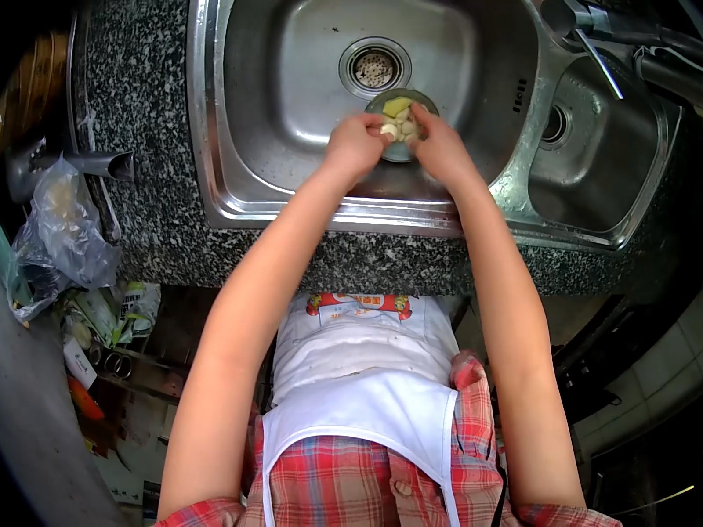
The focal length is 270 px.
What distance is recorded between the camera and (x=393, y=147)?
1.244 ft

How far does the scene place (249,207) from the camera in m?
0.301

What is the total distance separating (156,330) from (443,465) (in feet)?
3.332

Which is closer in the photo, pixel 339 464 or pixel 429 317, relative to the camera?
pixel 339 464

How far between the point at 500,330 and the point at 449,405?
0.091 m

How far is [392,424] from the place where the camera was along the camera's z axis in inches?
6.45

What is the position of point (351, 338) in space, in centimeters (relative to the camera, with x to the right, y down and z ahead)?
(-0.1, 11.1, 39.1)

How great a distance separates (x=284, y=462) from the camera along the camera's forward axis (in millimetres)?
154

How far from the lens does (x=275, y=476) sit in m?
0.145

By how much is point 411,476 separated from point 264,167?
0.342 m

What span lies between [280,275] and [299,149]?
0.234m

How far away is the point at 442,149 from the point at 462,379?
0.264 metres

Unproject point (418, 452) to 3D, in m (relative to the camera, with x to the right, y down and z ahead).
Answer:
(0.043, 0.131, 0.150)

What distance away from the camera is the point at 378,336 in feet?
1.281

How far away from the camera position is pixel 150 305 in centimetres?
83.8

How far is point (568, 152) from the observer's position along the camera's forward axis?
383mm

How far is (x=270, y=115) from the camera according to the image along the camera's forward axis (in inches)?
13.80

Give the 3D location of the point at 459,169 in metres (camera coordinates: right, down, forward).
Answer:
(0.115, -0.103, 0.264)

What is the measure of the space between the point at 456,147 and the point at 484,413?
11.12 inches
